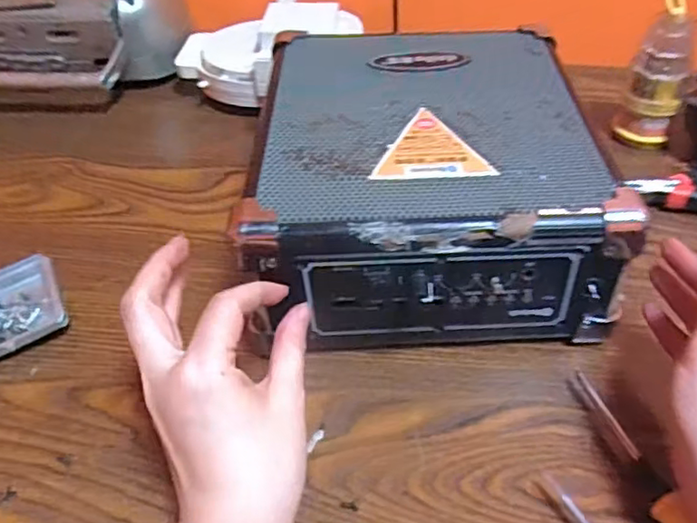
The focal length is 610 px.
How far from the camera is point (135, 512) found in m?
0.311

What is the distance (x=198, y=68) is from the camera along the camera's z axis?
1.873 ft

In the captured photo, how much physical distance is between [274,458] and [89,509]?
0.118 m

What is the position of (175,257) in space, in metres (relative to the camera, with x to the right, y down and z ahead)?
(-0.079, -0.002, 0.293)

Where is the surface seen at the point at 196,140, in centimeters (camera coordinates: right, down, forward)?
(-13.0, -10.4, 55.0)

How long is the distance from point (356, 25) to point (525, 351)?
0.363 meters

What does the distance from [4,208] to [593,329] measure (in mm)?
426

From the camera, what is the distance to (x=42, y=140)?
551 mm

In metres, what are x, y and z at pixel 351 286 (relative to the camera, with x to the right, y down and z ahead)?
(0.002, 0.014, 0.331)

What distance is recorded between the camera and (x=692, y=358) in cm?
25.4

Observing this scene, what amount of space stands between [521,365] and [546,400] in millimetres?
27

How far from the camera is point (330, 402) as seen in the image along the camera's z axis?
348 mm

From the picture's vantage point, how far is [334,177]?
33.9cm

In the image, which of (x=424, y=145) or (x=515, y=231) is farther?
(x=424, y=145)

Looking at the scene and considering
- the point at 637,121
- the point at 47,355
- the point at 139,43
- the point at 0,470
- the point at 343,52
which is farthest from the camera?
the point at 139,43

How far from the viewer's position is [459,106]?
387mm

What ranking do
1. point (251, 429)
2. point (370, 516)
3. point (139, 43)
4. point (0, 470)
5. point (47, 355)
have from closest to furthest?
point (251, 429)
point (370, 516)
point (0, 470)
point (47, 355)
point (139, 43)

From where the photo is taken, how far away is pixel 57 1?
557 millimetres

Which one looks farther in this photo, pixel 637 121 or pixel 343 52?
pixel 637 121

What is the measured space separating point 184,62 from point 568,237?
0.407 m

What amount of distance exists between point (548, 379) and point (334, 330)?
12.8 centimetres

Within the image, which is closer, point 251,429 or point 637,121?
point 251,429

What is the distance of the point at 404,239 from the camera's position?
30.8 cm
